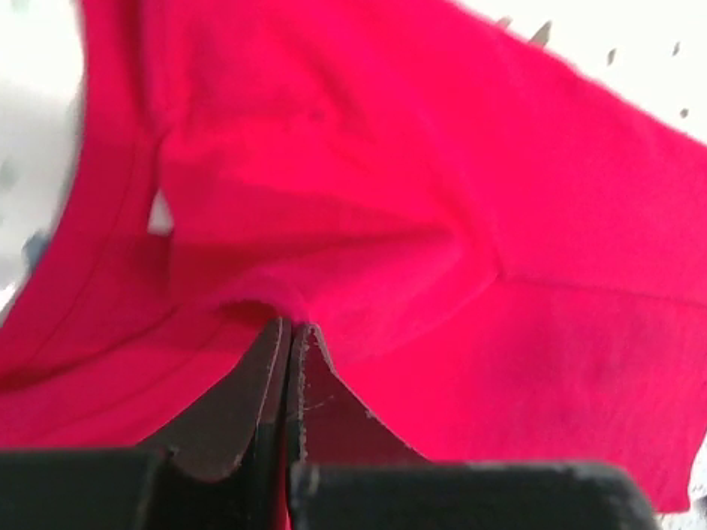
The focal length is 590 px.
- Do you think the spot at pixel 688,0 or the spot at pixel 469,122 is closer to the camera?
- Closer: the spot at pixel 469,122
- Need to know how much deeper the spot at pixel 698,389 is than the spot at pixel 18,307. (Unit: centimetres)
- 40.1 centimeters, approximately.
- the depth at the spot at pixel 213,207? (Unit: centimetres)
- The spot at pixel 213,207 sits about 21.6 centimeters away.
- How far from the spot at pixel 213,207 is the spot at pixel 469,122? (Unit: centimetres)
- Approximately 14.2 centimeters.
